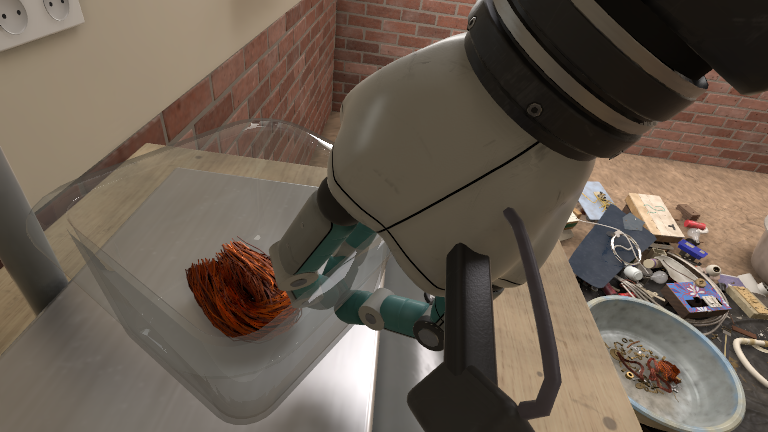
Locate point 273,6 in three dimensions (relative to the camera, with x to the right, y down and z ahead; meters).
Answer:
(-0.355, -0.673, 1.302)

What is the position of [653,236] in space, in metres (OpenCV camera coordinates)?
(1.328, 0.101, 1.997)

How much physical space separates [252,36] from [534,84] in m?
1.230

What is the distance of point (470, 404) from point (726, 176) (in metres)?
3.812

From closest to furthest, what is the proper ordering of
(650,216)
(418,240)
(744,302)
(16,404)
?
(418,240) < (16,404) < (744,302) < (650,216)

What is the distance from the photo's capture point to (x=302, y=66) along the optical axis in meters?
1.845

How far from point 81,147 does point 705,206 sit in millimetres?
3162

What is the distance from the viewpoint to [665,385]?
1.469 metres

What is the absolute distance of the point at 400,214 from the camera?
0.121 metres

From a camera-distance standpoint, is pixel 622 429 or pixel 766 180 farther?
pixel 766 180

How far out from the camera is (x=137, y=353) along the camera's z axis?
0.256 meters

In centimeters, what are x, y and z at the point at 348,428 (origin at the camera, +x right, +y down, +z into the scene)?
(-2.1, 12.4, 23.6)

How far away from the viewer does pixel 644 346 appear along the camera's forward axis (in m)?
1.600

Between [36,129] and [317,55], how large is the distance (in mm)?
1841

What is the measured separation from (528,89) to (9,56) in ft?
1.864

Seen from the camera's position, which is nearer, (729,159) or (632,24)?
(632,24)

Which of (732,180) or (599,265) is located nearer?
(599,265)

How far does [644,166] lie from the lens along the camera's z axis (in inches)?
114.70

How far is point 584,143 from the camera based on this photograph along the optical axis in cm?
10.0

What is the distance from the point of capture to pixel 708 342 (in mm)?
1482

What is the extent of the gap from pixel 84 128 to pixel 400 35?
239.5cm

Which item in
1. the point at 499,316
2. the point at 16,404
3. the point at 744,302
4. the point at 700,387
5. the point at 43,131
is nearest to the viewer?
the point at 16,404

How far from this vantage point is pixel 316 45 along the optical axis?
2091 mm
